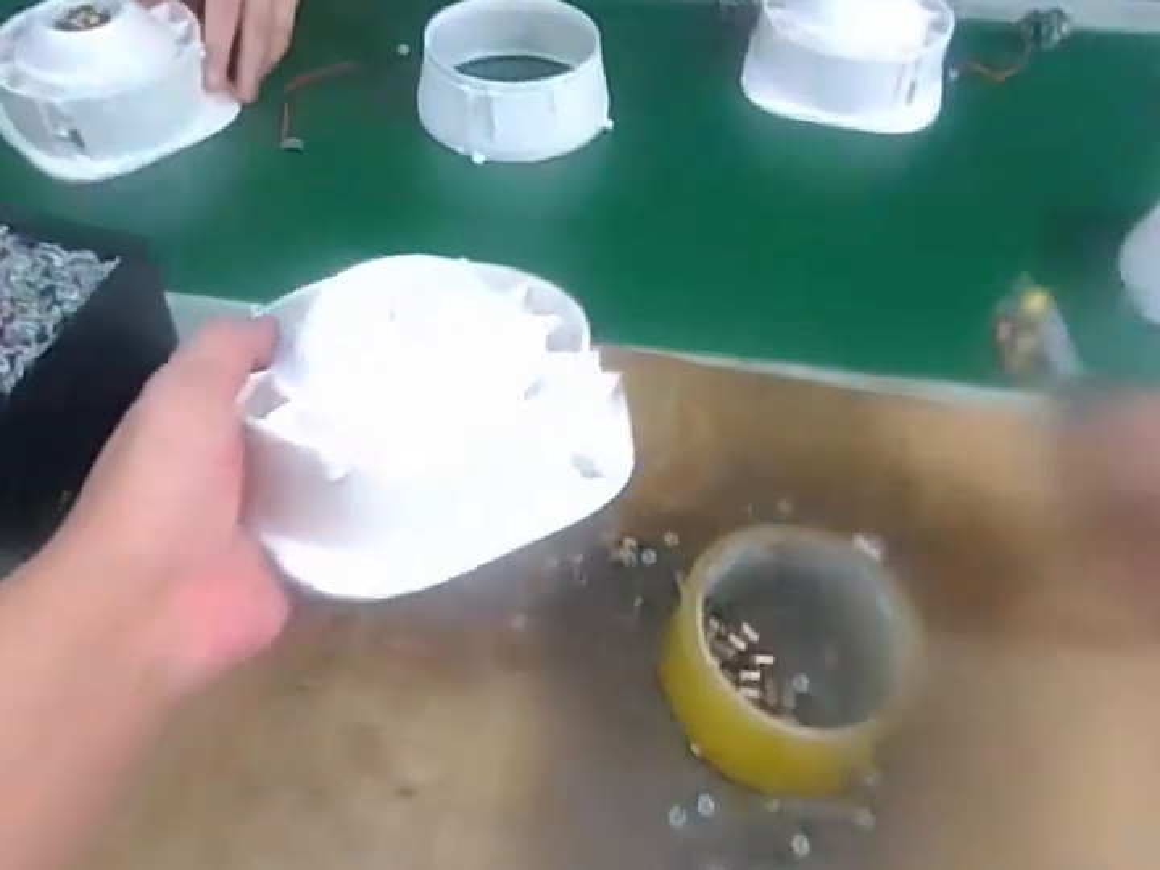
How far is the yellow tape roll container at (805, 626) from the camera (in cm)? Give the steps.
Edges: (791, 525), (791, 796)
True size ≈ 10.4 cm
Size in pixels = 796 - 525 = 271 px
Focal length ≈ 1000 px
Depth = focal length × true size / size in pixels = 1000 × 10.4 / 271 = 38.4 cm
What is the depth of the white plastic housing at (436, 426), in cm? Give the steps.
Edges: (243, 426), (632, 428)
True size ≈ 13.5 cm
Size in pixels = √((632 - 243)² + (428 - 426)²) = 389 px
Depth = focal length × true size / size in pixels = 1000 × 13.5 / 389 = 34.7 cm
